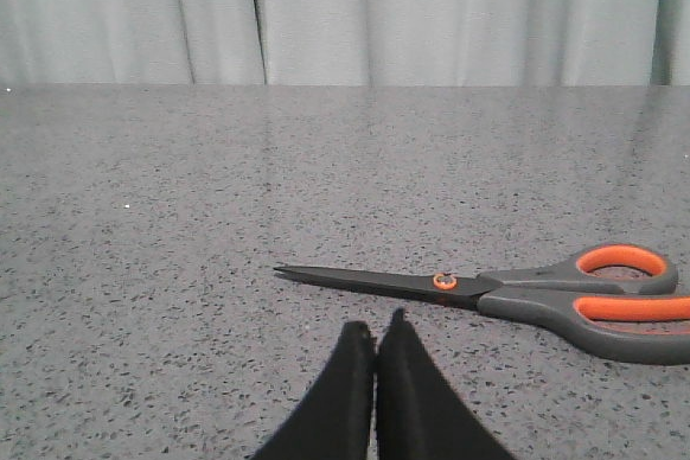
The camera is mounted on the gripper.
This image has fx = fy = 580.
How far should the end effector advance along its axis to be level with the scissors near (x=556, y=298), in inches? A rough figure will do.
Roughly 5 in.
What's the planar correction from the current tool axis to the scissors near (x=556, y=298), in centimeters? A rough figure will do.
Move the gripper 8 cm right and 6 cm down.
